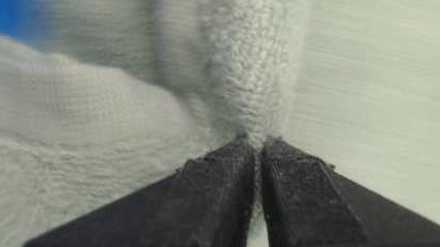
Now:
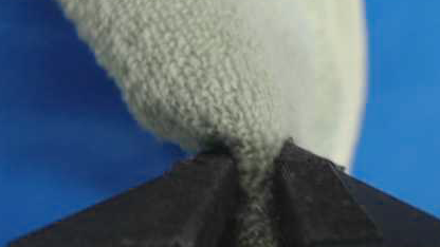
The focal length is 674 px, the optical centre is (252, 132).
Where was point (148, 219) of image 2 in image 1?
on the gripper
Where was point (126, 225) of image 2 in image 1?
on the gripper
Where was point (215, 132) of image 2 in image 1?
moved
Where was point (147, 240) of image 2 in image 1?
on the gripper
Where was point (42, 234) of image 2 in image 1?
on the gripper
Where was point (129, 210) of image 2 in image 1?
on the gripper
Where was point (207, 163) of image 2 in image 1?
on the gripper
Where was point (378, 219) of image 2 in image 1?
on the gripper
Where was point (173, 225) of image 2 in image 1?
on the gripper
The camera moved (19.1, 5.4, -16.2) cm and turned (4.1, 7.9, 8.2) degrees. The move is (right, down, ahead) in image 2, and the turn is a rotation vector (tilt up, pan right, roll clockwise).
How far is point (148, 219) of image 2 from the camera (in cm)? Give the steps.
Same point in image 1: it moves with the camera, so can't triangulate
Depth by eye ≈ 10.6 cm
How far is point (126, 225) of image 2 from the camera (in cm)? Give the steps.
Same point in image 1: it moves with the camera, so can't triangulate
Depth by eye ≈ 10.3 cm
